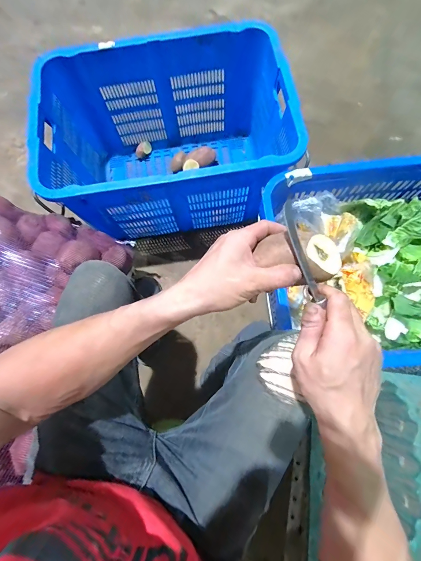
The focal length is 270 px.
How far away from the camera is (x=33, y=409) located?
29.5 cm

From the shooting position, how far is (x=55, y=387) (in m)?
0.289

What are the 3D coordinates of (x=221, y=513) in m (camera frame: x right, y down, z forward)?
(0.015, 0.319, 0.377)

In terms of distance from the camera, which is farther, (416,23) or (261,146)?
(416,23)

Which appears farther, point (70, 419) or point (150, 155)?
point (150, 155)

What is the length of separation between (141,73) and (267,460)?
1050 mm

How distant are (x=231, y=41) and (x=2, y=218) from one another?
768 millimetres

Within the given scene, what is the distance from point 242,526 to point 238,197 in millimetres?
709

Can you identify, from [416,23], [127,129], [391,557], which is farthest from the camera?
[416,23]

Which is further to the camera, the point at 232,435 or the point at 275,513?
the point at 275,513

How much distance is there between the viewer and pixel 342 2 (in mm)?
1242

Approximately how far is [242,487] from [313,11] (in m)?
1.800

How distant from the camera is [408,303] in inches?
28.95

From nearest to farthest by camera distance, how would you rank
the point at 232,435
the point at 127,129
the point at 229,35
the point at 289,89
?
the point at 232,435 < the point at 289,89 < the point at 229,35 < the point at 127,129

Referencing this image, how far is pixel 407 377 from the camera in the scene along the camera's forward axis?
1.445 feet

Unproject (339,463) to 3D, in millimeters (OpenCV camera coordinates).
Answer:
(119, 169, 254)

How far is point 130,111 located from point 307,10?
1013 mm

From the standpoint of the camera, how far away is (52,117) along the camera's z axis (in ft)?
2.524

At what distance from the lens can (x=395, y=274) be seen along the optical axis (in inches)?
29.83

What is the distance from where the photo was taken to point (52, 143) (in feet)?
2.468

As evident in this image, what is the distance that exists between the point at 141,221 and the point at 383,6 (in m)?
1.512

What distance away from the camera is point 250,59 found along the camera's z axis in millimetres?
816

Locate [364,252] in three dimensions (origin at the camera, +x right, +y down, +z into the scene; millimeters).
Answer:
(432, -78, 770)
